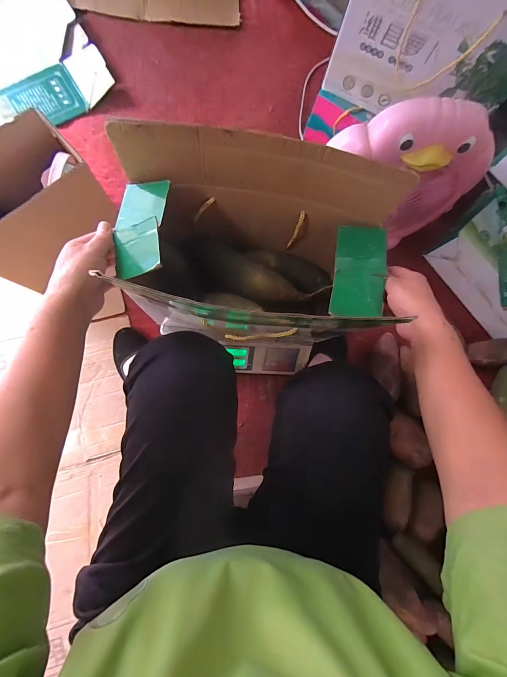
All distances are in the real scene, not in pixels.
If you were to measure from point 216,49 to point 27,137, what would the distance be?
2.058ft

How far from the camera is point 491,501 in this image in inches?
9.99

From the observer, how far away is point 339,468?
347mm

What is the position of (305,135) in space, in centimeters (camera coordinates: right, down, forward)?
(14.1, -54.8, 80.9)

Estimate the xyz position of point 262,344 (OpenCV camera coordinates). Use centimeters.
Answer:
(2.0, 1.3, 67.5)

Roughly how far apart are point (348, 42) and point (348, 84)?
8.0 cm

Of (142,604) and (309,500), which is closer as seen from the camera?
(142,604)

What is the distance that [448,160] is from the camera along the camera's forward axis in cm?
50.4

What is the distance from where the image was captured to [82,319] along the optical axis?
1.095 ft

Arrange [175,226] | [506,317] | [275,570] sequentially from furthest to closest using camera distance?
[506,317]
[175,226]
[275,570]

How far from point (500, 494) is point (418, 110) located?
525 millimetres

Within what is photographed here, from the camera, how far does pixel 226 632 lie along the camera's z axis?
0.671ft

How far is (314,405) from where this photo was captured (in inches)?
14.55

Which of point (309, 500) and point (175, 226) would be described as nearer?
point (309, 500)

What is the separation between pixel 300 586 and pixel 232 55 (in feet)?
3.885

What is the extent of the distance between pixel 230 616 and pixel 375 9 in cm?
88.5

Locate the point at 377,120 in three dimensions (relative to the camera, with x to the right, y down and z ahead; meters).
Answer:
(0.204, -0.358, 0.492)

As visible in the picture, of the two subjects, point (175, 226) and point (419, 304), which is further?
point (175, 226)

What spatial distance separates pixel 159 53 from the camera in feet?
2.706

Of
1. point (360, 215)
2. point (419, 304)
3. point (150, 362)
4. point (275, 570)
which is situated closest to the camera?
point (275, 570)

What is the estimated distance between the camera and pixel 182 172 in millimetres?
376

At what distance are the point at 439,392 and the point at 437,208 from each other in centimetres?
53.3

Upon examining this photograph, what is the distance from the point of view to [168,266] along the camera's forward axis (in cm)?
55.8
